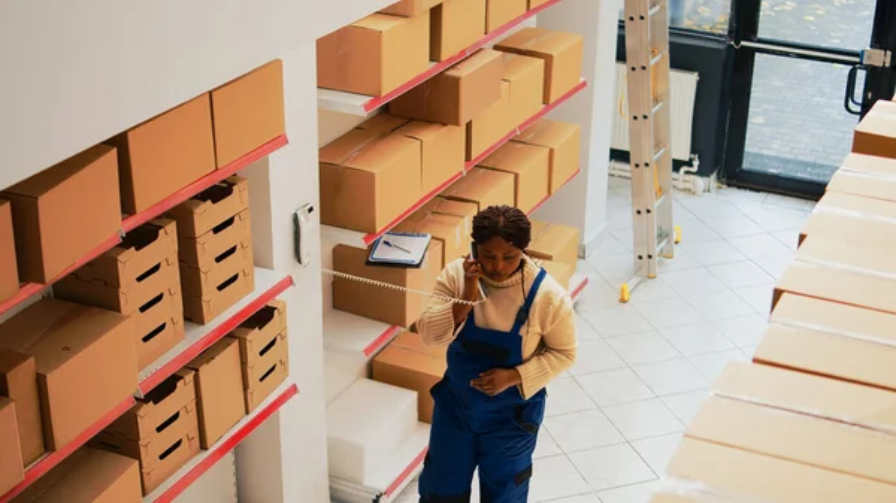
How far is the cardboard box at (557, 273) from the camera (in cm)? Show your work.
Edges: (541, 263), (573, 273)
Real span ≈ 18.3 cm
Span in pixels = √((573 − 541)² + (273 − 263)²) = 34 px
Focal length ≈ 1240 px
Distance from the camera = focal length × real span / span in pixels = 1240 × 18.3 / 34 = 667.4 cm
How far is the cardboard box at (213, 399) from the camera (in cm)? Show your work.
Edges: (233, 337), (202, 448)
Real span ≈ 40.5 cm
Span in pixels = √((233 − 202)² + (448 − 337)²) = 115 px
Distance from the camera = focal length × real span / span in pixels = 1240 × 40.5 / 115 = 436.7 cm
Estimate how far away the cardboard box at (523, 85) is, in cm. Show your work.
Edges: (517, 54), (516, 125)
Real span ≈ 35.9 cm
Span in pixels = √((517 − 516)² + (125 − 54)²) = 71 px
Distance from the camera = focal length × real span / span in pixels = 1240 × 35.9 / 71 = 627.0 cm
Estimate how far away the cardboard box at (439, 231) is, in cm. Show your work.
Edges: (395, 228), (469, 228)
Real span ≈ 34.6 cm
Span in pixels = 469 − 395 = 74 px
Distance from the camera = focal length × real span / span in pixels = 1240 × 34.6 / 74 = 579.8 cm
